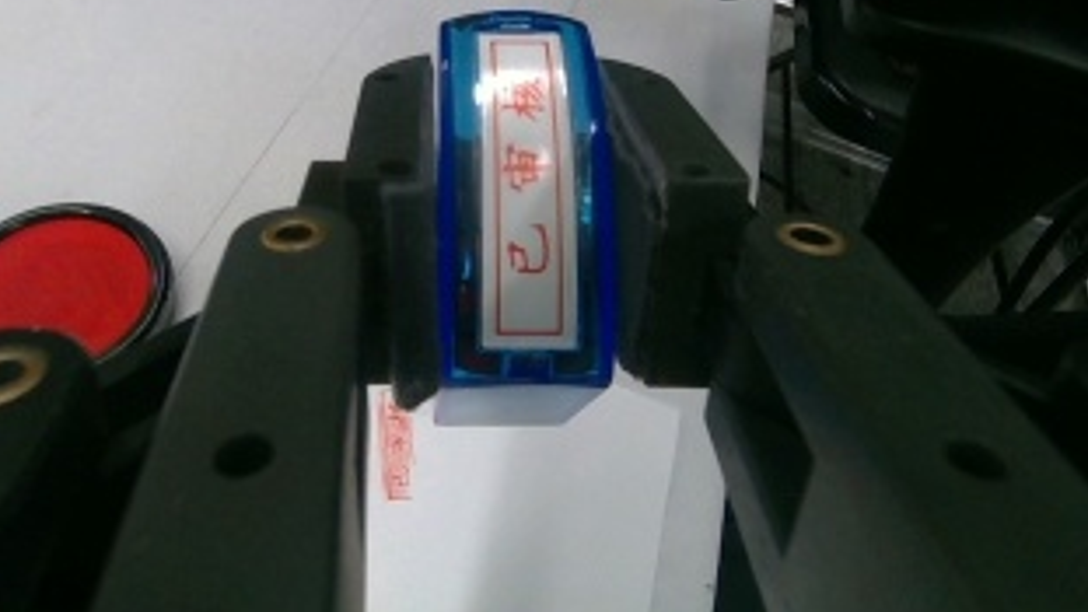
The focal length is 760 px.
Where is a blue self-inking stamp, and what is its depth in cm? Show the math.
Location: (526, 281)
Edge pixels: (437, 216), (608, 218)
Size in pixels = √((608 - 437)² + (218 - 216)²) = 171 px
Physical size ≈ 1.9 cm
Distance = focal length × physical size / size in pixels = 760 × 1.9 / 171 = 8.4 cm
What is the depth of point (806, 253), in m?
0.075
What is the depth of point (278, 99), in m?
0.323
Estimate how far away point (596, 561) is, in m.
0.230
